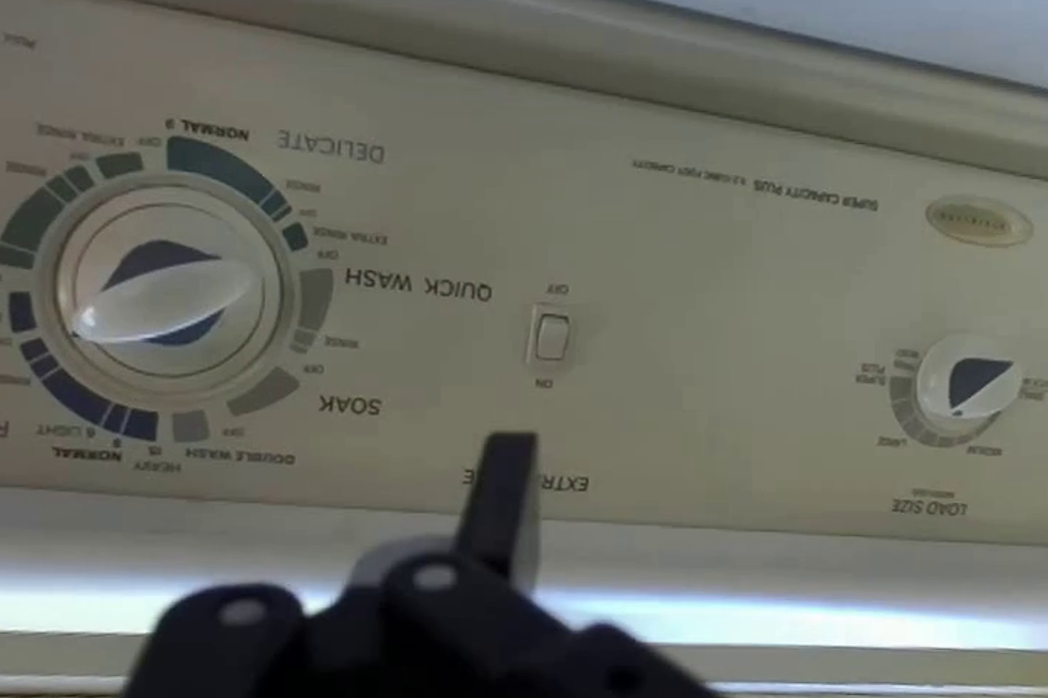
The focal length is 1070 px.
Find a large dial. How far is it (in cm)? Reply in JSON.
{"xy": [168, 292], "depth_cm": 29.9}
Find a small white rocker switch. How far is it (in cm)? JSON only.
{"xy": [553, 338], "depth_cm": 36.5}
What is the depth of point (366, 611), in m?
0.115
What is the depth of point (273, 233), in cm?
33.3
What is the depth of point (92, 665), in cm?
50.5
